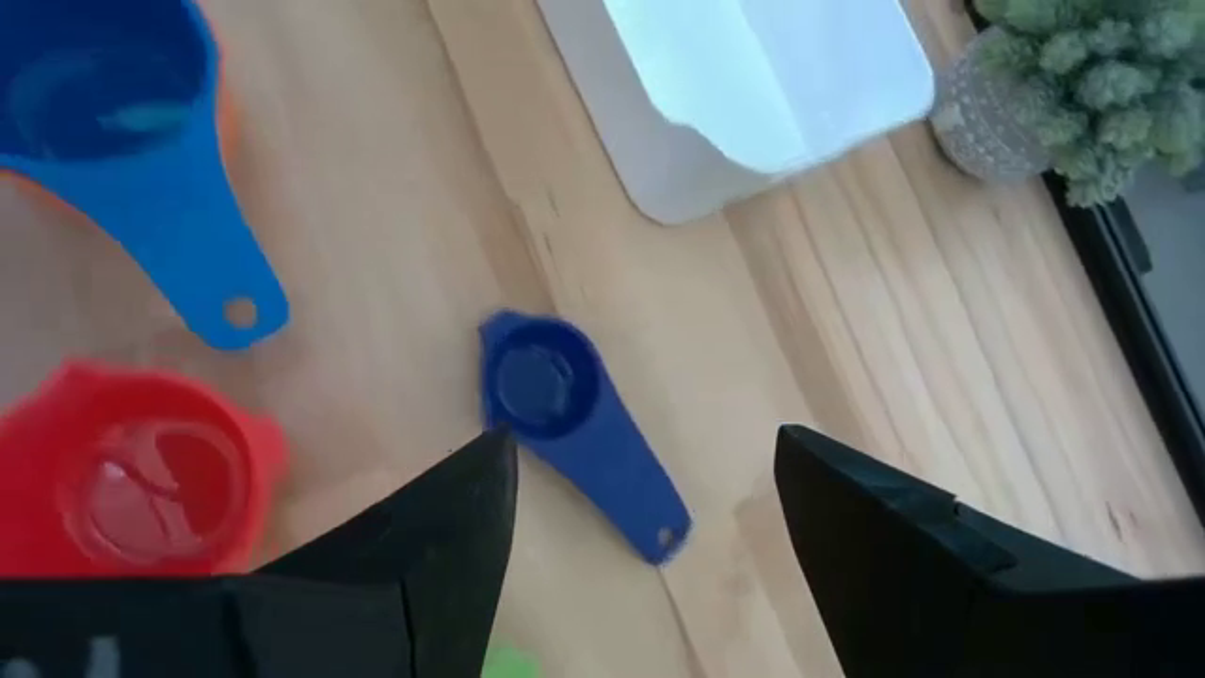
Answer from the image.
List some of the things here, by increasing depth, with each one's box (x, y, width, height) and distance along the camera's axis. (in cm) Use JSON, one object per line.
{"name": "red measuring cup", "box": [0, 362, 286, 214], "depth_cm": 21.4}
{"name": "blue measuring cup", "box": [0, 0, 288, 350], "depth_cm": 23.6}
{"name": "dark blue measuring spoon", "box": [480, 311, 211, 254], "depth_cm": 27.3}
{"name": "small potted plant", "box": [930, 0, 275, 205], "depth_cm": 30.7}
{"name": "white plastic container", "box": [538, 0, 396, 224], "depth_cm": 34.7}

